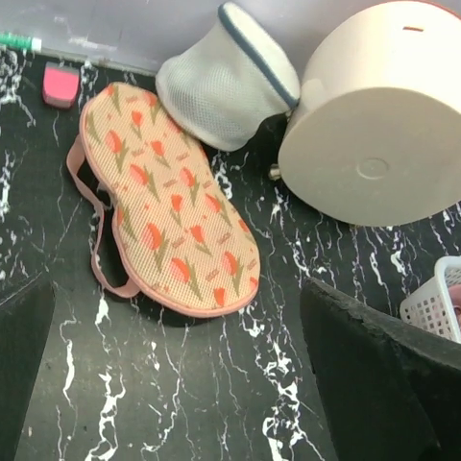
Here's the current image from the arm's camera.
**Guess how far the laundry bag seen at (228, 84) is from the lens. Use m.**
About 0.498 m from the camera.

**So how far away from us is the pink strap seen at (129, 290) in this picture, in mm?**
About 448 mm from the camera.

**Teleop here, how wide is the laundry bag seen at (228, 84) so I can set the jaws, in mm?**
It's about 169 mm across.

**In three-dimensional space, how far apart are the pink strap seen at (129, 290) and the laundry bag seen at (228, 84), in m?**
The distance is about 0.271 m.

